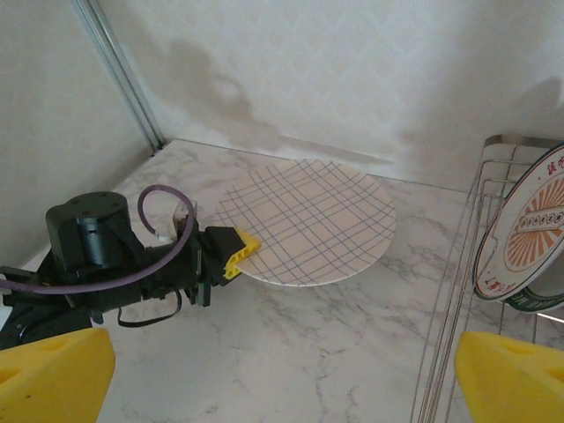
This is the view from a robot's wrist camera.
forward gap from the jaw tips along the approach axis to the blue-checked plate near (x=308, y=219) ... 400 mm
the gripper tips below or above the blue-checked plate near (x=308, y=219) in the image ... Below
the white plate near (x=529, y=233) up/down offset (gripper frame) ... Down 93 mm
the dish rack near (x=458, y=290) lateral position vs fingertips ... Right 211 mm
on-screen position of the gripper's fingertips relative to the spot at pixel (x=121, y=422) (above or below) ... Above
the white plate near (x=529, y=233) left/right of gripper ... Right
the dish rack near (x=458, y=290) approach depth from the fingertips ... 274 mm
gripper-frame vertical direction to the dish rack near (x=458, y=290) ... Down
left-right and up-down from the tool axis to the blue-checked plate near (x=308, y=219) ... Right 35 mm, then down 152 mm
